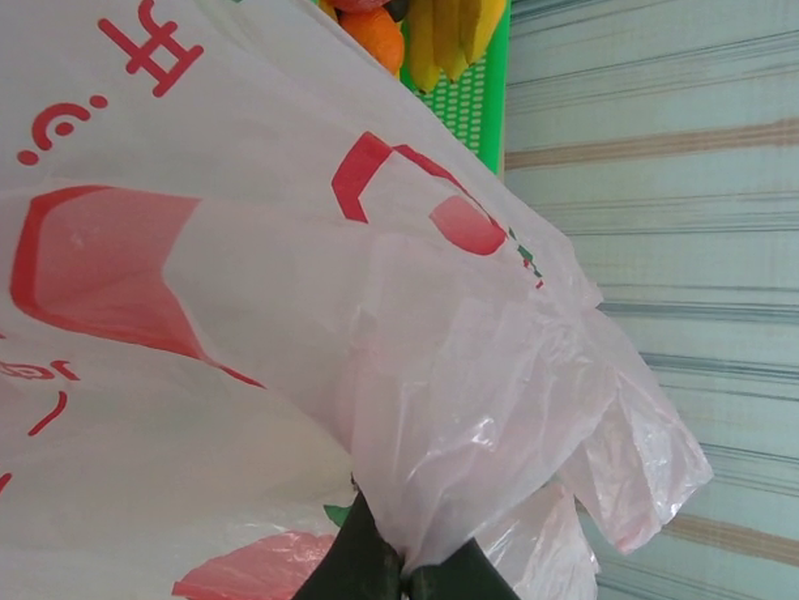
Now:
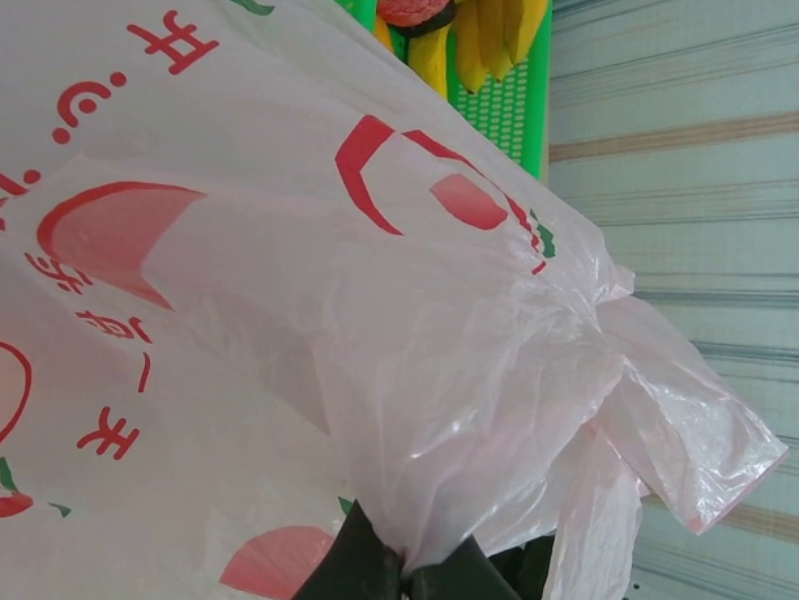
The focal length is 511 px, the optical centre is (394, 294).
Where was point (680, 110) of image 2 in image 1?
[634, 121]
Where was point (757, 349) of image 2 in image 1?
[707, 361]
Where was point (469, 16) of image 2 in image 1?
[423, 12]
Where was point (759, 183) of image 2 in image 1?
[709, 196]
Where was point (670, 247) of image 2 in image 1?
[624, 258]
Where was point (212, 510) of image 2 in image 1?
out of view
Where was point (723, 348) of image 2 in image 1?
[675, 360]
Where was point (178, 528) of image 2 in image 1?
out of view
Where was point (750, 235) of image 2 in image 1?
[700, 248]
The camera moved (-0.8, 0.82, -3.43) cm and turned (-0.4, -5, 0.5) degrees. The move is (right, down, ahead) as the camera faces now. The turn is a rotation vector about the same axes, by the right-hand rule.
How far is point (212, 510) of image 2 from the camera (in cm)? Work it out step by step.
In image 1: out of view, so can't triangulate
Estimated depth ≈ 13.3 cm
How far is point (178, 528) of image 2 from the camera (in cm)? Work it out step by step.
In image 1: out of view, so can't triangulate
Estimated depth ≈ 13.6 cm
